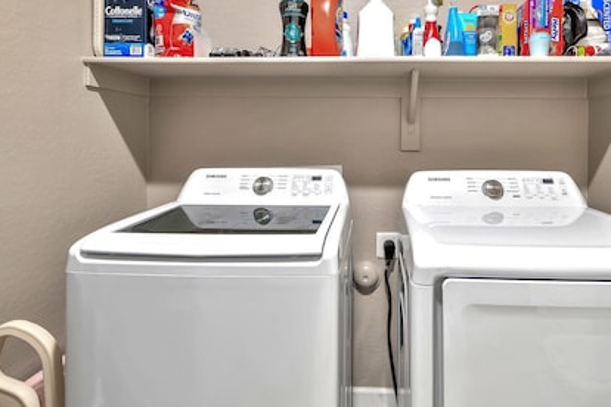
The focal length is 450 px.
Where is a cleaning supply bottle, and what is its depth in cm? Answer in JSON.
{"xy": [375, 27], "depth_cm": 158.4}
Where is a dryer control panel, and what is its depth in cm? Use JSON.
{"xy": [493, 189], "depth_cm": 157.7}
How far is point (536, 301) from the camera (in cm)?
101.5
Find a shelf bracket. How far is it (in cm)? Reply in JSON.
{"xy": [411, 115], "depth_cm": 176.9}
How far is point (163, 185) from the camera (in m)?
1.877
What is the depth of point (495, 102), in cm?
182.3
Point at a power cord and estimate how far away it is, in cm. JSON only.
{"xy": [390, 307], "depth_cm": 184.5}
